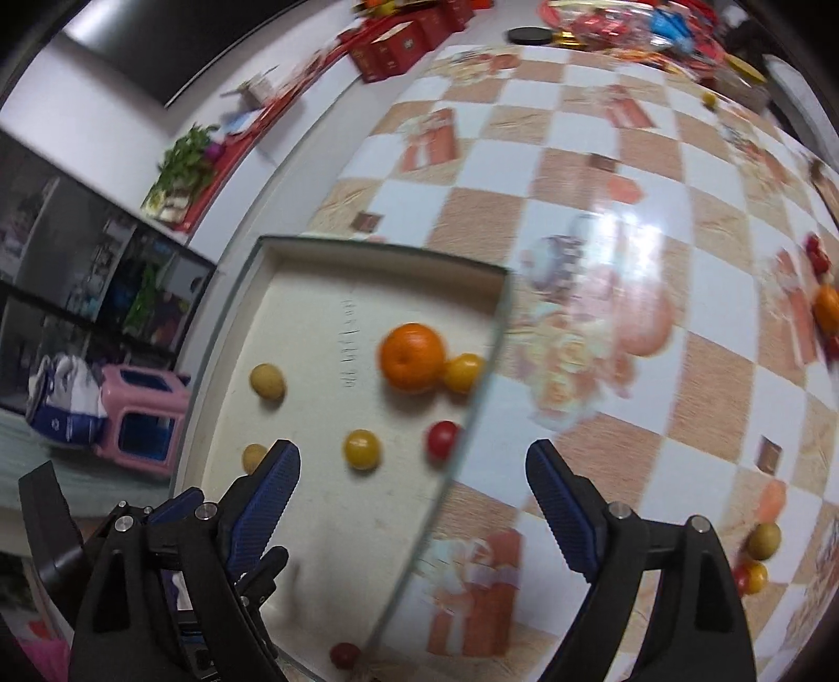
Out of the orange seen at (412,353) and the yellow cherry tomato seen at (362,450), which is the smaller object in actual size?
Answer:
yellow cherry tomato
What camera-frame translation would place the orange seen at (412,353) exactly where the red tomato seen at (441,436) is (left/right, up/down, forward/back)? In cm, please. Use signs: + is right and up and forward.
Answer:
[1.5, -4.3, 0.0]
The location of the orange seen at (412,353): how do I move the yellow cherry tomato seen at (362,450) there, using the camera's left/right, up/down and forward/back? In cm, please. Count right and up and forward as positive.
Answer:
[2.8, 5.4, -1.0]
